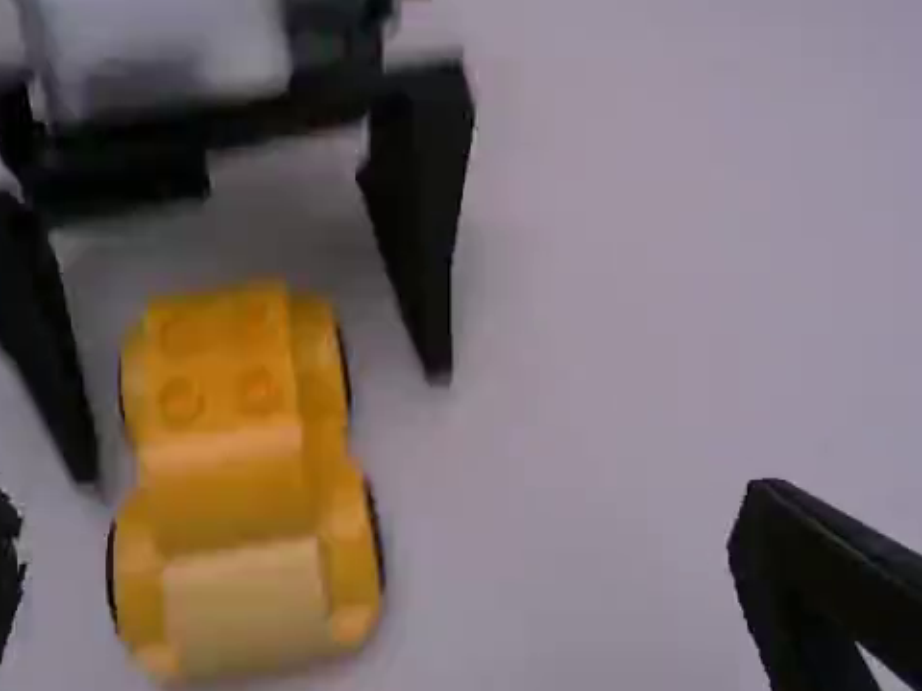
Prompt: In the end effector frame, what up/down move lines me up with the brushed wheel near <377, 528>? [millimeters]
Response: 68 mm down

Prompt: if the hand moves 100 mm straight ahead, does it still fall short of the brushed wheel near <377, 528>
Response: no

